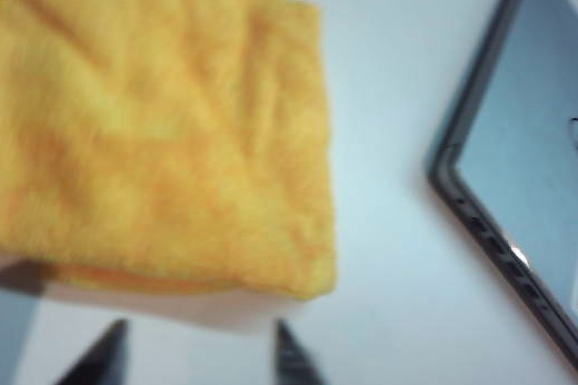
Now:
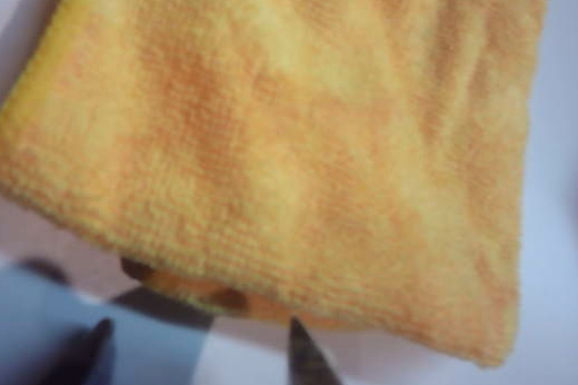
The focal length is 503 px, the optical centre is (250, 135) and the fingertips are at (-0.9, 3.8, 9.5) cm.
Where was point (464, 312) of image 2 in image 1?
[269, 262]
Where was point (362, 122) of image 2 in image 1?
[183, 153]
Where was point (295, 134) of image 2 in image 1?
[127, 167]
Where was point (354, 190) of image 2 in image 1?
[177, 196]
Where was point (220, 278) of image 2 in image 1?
[83, 261]
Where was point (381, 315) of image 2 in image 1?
[205, 270]
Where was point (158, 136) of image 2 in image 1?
[32, 183]
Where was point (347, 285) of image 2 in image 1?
[173, 254]
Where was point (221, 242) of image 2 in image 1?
[79, 239]
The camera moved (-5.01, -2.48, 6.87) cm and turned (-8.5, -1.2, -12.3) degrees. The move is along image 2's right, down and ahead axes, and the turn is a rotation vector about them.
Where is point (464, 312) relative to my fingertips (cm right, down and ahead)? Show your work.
Match in image 1: (269, 262)
Lens distortion: small
Corrected for the turn = (269, 262) rotated by (8.5, 1.2, 12.3) degrees = (260, 188)
Parallax in x = 260 - 464 = -204 px
Pixels from centre = 260 - 250 = 10 px
Depth = (focal length * move right - pixels from centre * move ahead) / parallax = (503 * (-5.01) - 10 * 6.87) / (-204) = (-2520.03 - 68.7) / (-204) = -2588.73 / (-204) = 12.7 cm
Right of the camera = (x - centre x) * depth / focal length = (464 - 250) * 12.7 / 503 = 5.4 cm
Down from the camera = (y - centre y) * depth / focal length = (312 - 135) * 12.7 / 503 = 4.5 cm
Offset = (right, down, depth) - fingertips = (5.4, 4.5, 12.7) - (-0.9, 3.8, 9.5) = (6.3, 0.7, 3.2) cm
Between the fingers? no
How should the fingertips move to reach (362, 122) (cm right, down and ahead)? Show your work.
Match in image 1: (183, 153)
Lens distortion: small
Corrected for the turn = (183, 153) rotated by (8.5, 1.2, 12.3) degrees = (199, 65)
Parallax in x = 199 - 362 = -163 px
Pixels from centre = 199 - 250 = -51 px
Depth = (focal length * move right - pixels from centre * move ahead) / parallax = (503 * (-5.01) - (-51) * 6.87) / (-163) = (-2520.03 - (-350.37)) / (-163) = -2169.66 / (-163) = 13.3 cm
Right of the camera = (x - centre x) * depth / focal length = (362 - 250) * 13.3 / 503 = 3.0 cm
Down from the camera = (y - centre y) * depth / focal length = (122 - 135) * 13.3 / 503 = -0.3 cm
Offset = (right, down, depth) - fingertips = (3.0, -0.3, 13.3) - (-0.9, 3.8, 9.5) = (3.9, -4.1, 3.8) cm
Between the fingers? no
